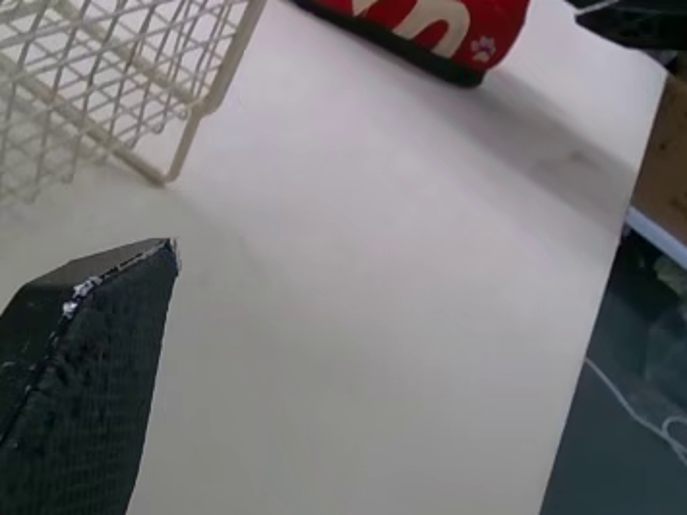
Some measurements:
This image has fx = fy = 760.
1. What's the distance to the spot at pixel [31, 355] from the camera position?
2.7 inches
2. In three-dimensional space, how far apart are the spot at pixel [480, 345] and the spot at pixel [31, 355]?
9.7 inches
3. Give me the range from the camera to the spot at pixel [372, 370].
10.4 inches
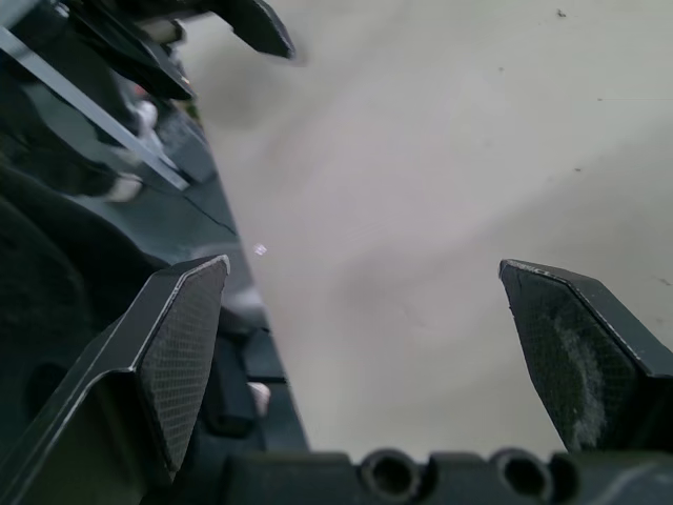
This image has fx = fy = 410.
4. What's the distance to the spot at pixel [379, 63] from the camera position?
8.2 inches
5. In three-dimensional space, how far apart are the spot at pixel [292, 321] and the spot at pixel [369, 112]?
4.2 inches
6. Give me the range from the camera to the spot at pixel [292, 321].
6.8 inches
